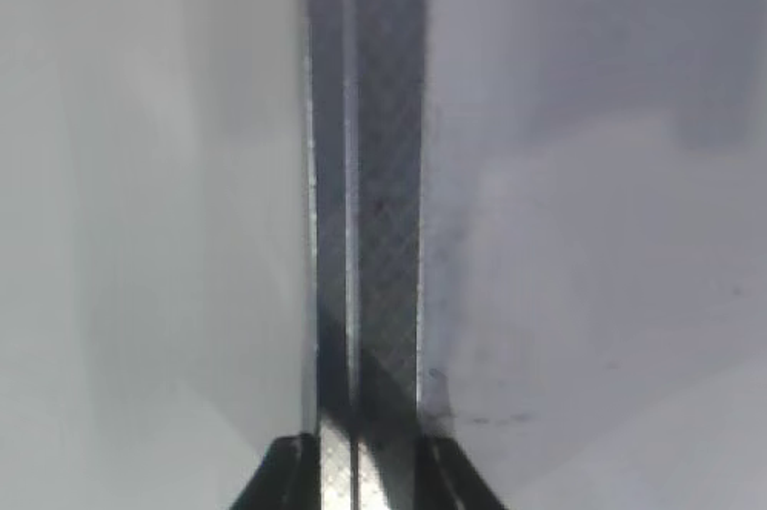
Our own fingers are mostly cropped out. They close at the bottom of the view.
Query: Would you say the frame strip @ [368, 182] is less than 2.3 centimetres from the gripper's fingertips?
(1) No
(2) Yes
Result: 1
